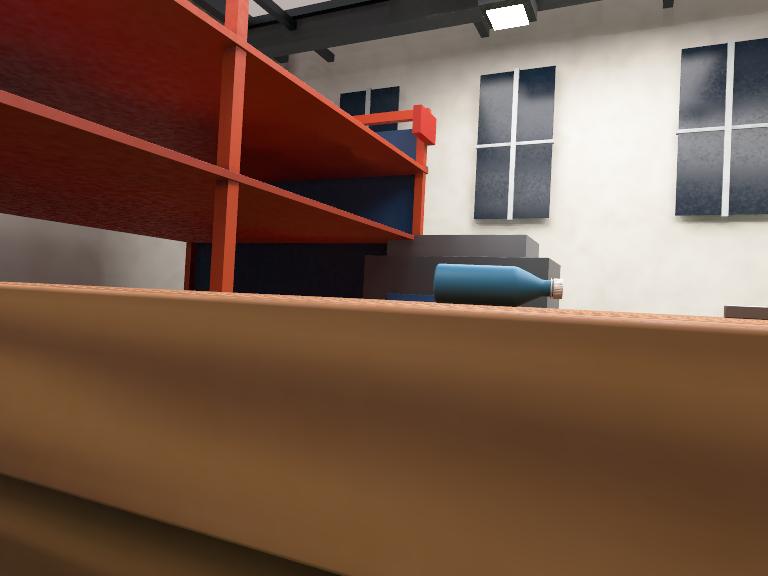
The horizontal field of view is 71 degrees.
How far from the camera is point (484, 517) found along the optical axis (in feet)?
0.458

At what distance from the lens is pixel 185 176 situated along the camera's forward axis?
7.463 feet

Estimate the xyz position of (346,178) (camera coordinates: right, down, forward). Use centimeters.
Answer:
(-33.4, -97.4, 476.4)

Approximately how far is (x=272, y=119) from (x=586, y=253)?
4.244 meters

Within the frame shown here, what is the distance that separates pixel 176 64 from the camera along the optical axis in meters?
2.530

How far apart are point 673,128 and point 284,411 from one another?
6.768 m

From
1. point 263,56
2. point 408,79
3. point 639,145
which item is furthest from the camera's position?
point 408,79

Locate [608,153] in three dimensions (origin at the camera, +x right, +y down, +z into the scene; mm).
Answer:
(2567, -1538, 6124)

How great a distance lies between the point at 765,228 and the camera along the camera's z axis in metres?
5.473

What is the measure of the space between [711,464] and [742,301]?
6.517 meters

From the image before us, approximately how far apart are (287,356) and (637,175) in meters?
6.614

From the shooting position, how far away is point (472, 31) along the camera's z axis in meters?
6.858

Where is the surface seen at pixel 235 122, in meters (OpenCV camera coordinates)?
(-0.643, -0.716, 2.318)

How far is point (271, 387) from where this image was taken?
6.66 inches

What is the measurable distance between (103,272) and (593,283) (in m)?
5.287

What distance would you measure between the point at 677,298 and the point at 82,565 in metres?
6.452

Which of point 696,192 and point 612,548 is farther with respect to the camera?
point 696,192

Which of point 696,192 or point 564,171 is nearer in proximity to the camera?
point 696,192

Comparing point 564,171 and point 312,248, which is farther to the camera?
point 564,171

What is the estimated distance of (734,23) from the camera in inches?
222.79

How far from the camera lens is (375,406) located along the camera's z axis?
0.505 ft

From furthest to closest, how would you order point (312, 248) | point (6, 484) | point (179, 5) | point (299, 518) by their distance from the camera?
1. point (312, 248)
2. point (179, 5)
3. point (6, 484)
4. point (299, 518)

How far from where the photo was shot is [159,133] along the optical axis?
3.675 meters
